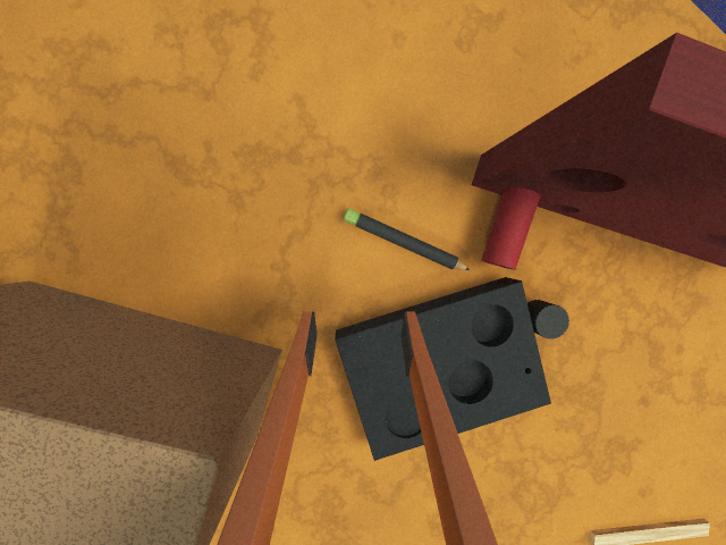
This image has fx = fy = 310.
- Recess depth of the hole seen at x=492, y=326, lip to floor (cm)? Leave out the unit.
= 1.1
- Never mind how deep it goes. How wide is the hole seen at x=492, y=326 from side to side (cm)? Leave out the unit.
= 2.9
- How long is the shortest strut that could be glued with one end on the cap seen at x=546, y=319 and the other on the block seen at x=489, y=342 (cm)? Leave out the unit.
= 0.3
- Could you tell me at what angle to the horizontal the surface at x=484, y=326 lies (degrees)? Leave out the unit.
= 0
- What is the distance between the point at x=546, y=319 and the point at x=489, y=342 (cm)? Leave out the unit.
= 4.1
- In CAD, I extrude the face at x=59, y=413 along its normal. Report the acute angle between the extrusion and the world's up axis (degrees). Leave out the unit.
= 89
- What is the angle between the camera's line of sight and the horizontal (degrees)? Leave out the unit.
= 83
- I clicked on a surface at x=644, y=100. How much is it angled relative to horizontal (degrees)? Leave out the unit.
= 90
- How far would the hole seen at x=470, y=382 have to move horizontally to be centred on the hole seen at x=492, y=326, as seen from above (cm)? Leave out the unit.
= 4.1
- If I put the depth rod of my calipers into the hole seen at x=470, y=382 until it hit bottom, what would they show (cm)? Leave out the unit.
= 1.0
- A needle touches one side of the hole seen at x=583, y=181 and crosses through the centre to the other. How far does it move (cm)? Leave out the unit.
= 3.3
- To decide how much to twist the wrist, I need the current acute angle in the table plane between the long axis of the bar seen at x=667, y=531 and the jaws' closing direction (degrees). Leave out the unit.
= 3
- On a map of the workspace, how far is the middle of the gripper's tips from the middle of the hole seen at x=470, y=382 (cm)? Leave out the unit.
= 9.6
